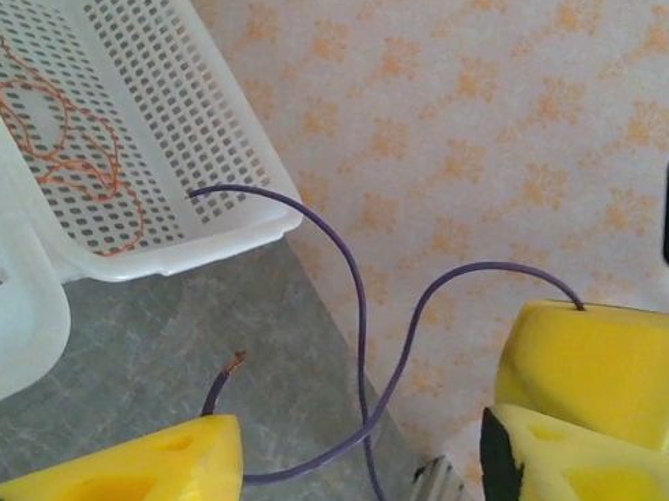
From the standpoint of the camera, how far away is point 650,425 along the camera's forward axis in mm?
107

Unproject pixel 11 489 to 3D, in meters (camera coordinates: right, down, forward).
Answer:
(-0.040, 0.029, 0.068)

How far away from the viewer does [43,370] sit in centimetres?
23.7

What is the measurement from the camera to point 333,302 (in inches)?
28.74

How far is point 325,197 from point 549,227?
0.28 meters

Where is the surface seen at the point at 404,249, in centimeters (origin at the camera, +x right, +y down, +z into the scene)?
(8.9, -0.2, 67.6)

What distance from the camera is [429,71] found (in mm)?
616

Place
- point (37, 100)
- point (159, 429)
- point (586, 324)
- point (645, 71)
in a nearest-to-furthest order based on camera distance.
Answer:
point (586, 324), point (159, 429), point (37, 100), point (645, 71)

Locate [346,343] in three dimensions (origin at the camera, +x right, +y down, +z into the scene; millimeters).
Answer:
(15, 112, 651)

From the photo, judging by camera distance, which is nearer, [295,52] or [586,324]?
[586,324]

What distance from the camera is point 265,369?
0.52 m

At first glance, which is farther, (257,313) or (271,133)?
(271,133)

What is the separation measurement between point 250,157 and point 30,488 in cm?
45.0

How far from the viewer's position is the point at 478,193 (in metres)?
0.63

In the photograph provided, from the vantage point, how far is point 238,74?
709 mm

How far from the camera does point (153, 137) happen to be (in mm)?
519

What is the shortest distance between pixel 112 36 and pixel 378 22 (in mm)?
293

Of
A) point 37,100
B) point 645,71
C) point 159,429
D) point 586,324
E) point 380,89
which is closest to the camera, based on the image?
point 586,324

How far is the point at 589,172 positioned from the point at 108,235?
487mm

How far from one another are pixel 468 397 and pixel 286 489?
1.030ft

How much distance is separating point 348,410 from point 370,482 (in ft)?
0.25

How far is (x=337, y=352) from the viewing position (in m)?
0.63

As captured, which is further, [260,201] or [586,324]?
[260,201]
